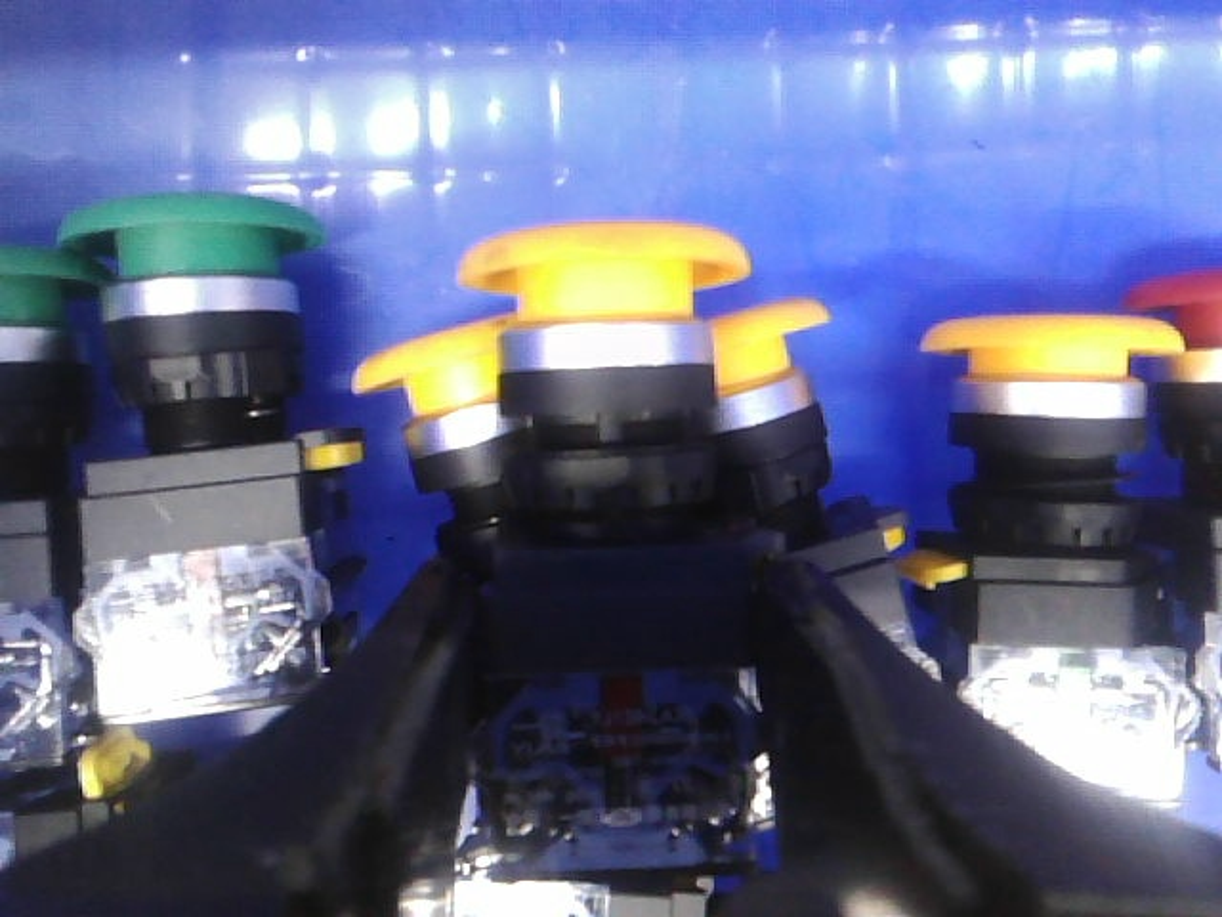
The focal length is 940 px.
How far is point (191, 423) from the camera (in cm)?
13.8
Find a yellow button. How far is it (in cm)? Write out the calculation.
Position in the image: (613, 268)
Edges: (459, 273), (749, 268)
Size in the image = sqrt((749 - 459)**2 + (273 - 268)**2) = 290 px
Real size ~ 3.7 cm
Depth = focal length * real size / size in the image = 940 * 3.7 / 290 = 12.0 cm
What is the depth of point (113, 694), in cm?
13.5
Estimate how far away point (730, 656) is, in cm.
11.2
